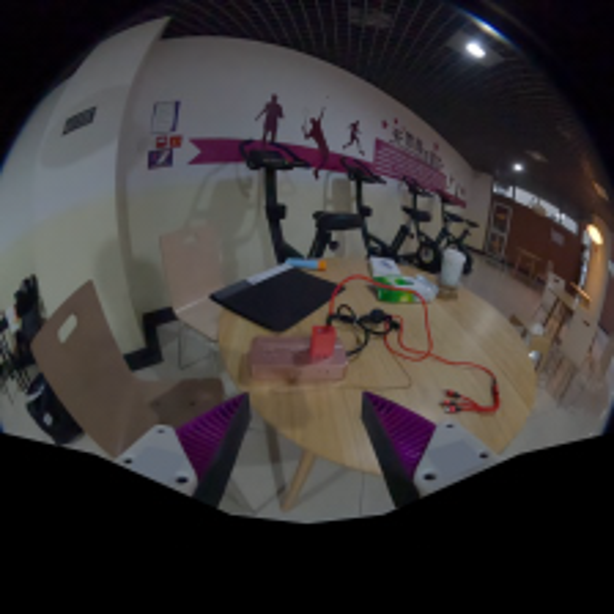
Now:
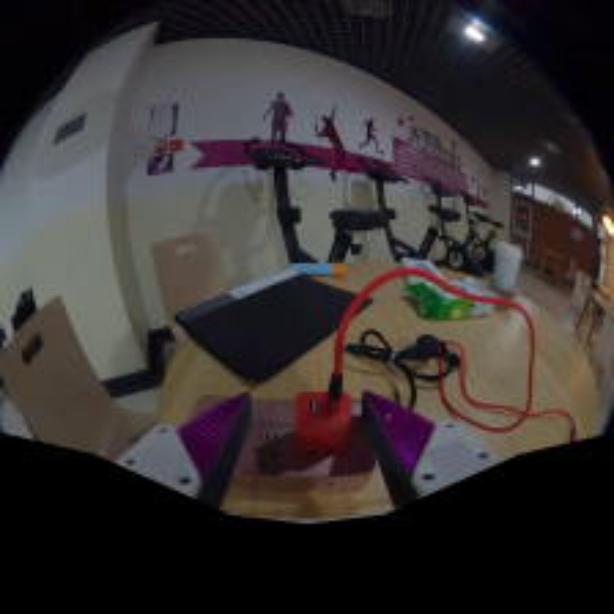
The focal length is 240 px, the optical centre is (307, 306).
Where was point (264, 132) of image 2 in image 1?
[256, 133]
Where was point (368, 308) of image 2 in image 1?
[342, 292]
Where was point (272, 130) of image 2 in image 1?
[264, 130]
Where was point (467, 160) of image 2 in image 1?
[447, 161]
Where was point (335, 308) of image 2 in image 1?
[320, 292]
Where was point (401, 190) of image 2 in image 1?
[378, 189]
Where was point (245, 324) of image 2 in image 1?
[263, 301]
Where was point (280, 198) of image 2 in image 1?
[269, 196]
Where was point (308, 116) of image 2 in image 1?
[298, 118]
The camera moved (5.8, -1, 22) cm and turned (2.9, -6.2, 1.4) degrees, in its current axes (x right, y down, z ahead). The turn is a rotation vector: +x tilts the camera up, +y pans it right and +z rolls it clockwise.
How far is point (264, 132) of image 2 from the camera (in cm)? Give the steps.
Match in image 1: (256, 133)
Lens distortion: too large to triangulate
Estimated depth ≈ 152.0 cm
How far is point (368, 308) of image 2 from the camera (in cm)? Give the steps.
Match in image 1: (342, 292)
Lens distortion: small
Without the rotation = (342, 292) rotated by (-2.9, 6.2, -1.4) degrees = (369, 303)
Disparity in y = 303 − 308 = -5 px, too small to triangulate
Estimated depth ≈ 45.8 cm
